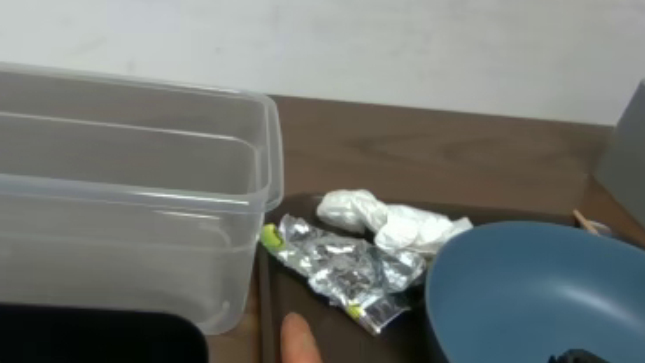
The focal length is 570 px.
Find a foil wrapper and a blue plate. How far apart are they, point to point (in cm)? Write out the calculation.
Foil wrapper: at (358, 274), depth ≈ 35.0 cm
Blue plate: at (542, 288), depth ≈ 36.6 cm
Offset in the image plane ≈ 12.2 cm
Depth offset = 36.6 − 35.0 = 1.6 cm
Total distance = √(offset in the image plane² + depth offset²) = √(12.2² + 1.6²) = 12.3 cm
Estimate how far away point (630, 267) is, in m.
0.356
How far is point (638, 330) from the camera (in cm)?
34.8
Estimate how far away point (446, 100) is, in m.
0.643
